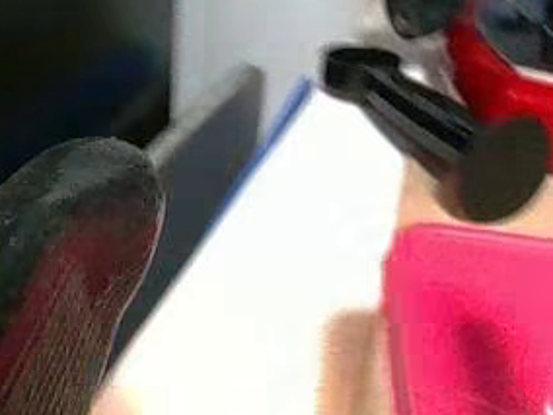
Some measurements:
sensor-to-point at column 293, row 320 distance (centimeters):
26.3
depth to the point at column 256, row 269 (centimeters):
28.6
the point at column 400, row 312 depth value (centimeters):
17.1
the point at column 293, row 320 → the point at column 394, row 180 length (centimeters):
11.0
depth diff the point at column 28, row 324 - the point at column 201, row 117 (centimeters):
-51.4
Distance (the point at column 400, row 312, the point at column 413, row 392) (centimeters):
2.1
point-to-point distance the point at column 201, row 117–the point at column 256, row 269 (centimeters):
31.1
